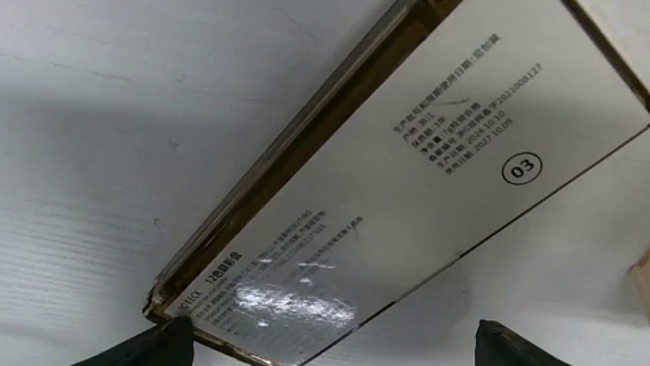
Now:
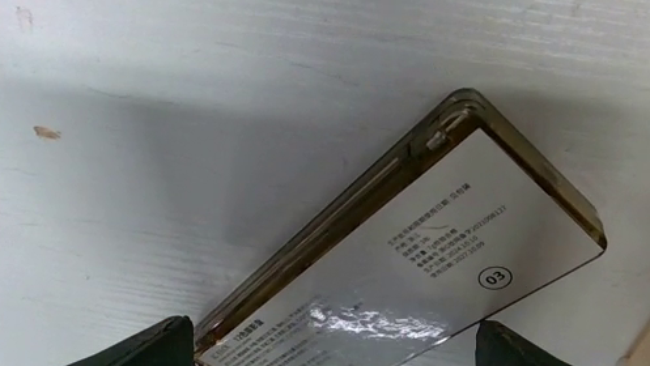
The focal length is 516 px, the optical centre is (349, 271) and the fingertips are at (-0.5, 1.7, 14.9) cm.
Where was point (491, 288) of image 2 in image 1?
[516, 183]
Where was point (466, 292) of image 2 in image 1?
[486, 191]
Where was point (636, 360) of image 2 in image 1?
[649, 270]
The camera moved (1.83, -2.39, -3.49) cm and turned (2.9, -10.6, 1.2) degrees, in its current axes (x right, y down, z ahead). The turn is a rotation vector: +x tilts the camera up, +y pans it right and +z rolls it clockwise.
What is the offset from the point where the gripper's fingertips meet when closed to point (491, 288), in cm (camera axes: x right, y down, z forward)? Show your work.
In image 1: (516, 183)
Lens distortion: small
Without the rotation = (516, 183) rotated by (-2.9, 10.6, -1.2) degrees = (626, 199)
Shift in x = 626 - 491 = 135 px
Pixels from centre = 626 - 349 = 277 px
Depth = (focal length * move right - pixels from centre * move ahead) / shift = (516 * 1.83 - 277 * (-3.49)) / 135 = (944.28 - (-966.73)) / 135 = 1911.01 / 135 = 14.2 cm
Right of the camera = (x - centre x) * depth / focal length = (491 - 349) * 14.2 / 516 = 3.9 cm
Down from the camera = (y - centre y) * depth / focal length = (288 - 271) * 14.2 / 516 = 0.5 cm
From the fingertips = (right, down, depth) - fingertips = (3.9, 0.5, 14.2) - (-0.5, 1.7, 14.9) = (4.4, -1.2, -0.7) cm
Between the fingers? maybe
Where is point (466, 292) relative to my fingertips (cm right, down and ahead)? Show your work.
In image 1: (486, 191)
Lens distortion: small
Without the rotation = (486, 191) rotated by (-2.9, 10.6, -1.2) degrees = (592, 209)
Shift in x = 592 - 466 = 126 px
Pixels from centre = 592 - 349 = 243 px
Depth = (focal length * move right - pixels from centre * move ahead) / shift = (516 * 1.83 - 243 * (-3.49)) / 126 = (944.28 - (-848.07)) / 126 = 1792.35 / 126 = 14.2 cm
Right of the camera = (x - centre x) * depth / focal length = (466 - 349) * 14.2 / 516 = 3.2 cm
Down from the camera = (y - centre y) * depth / focal length = (292 - 271) * 14.2 / 516 = 0.6 cm
From the fingertips = (right, down, depth) - fingertips = (3.2, 0.6, 14.2) - (-0.5, 1.7, 14.9) = (3.7, -1.1, -0.7) cm
Between the fingers? maybe
